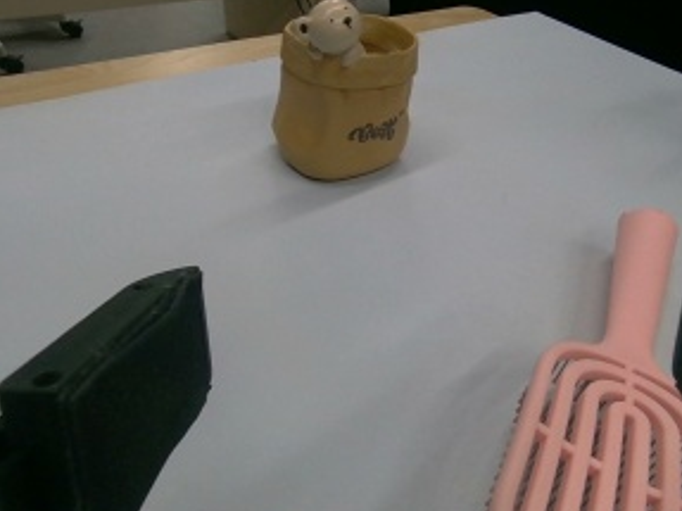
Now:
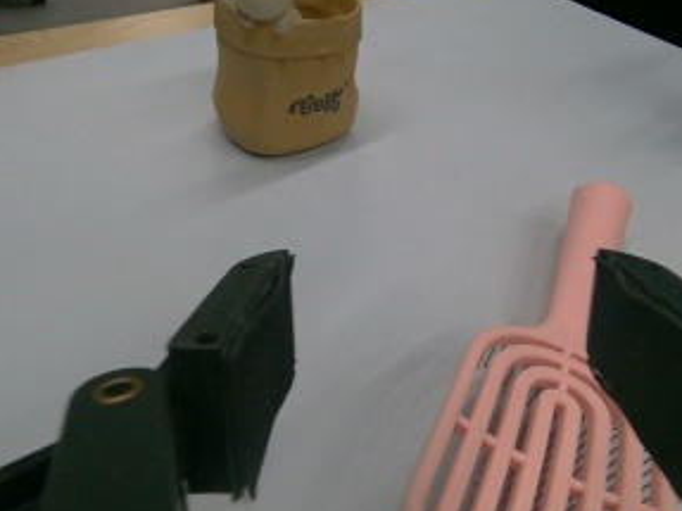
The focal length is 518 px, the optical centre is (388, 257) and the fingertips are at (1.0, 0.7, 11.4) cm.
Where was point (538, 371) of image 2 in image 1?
[604, 385]
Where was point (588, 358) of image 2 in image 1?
[667, 379]
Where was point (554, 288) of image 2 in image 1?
[609, 308]
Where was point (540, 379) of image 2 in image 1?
[607, 392]
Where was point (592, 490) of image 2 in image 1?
[669, 498]
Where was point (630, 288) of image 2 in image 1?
out of view
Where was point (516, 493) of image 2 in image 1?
[597, 497]
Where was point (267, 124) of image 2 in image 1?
[327, 150]
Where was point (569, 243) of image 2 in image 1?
[619, 266]
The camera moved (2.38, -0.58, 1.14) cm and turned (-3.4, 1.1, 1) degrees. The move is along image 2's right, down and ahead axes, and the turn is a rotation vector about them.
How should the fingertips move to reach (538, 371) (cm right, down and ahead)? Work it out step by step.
In image 1: (604, 385)
Lens distortion: small
Without the rotation = (604, 385) rotated by (3.4, -1.1, -1) degrees = (592, 348)
Disparity in x = 592 - 538 = 54 px
Pixels from centre = 592 - 388 = 204 px
Depth = (focal length * move right - pixels from centre * move ahead) / disparity = (518 * 2.38 - 204 * 1.14) / 54 = (1232.84 - 232.56) / 54 = 1000.28 / 54 = 18.5 cm
Right of the camera = (x - centre x) * depth / focal length = (538 - 388) * 18.5 / 518 = 5.4 cm
Down from the camera = (y - centre y) * depth / focal length = (371 - 257) * 18.5 / 518 = 4.1 cm
Offset = (right, down, depth) - fingertips = (5.4, 4.1, 18.5) - (1.0, 0.7, 11.4) = (4.4, 3.4, 7.1) cm
If I closed now, would that point be between the fingertips? no
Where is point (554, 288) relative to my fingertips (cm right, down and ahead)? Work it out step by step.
In image 1: (609, 308)
Lens distortion: small
Without the rotation = (609, 308) rotated by (3.4, -1.1, -1) degrees = (597, 273)
Disparity in x = 597 - 554 = 43 px
Pixels from centre = 597 - 388 = 209 px
Depth = (focal length * move right - pixels from centre * move ahead) / disparity = (518 * 2.38 - 209 * 1.14) / 43 = (1232.84 - 238.26) / 43 = 994.58 / 43 = 23.1 cm
Right of the camera = (x - centre x) * depth / focal length = (554 - 388) * 23.1 / 518 = 7.4 cm
Down from the camera = (y - centre y) * depth / focal length = (288 - 257) * 23.1 / 518 = 1.4 cm
Offset = (right, down, depth) - fingertips = (7.4, 1.4, 23.1) - (1.0, 0.7, 11.4) = (6.4, 0.7, 11.7) cm
If I closed now, would that point be between the fingertips? no
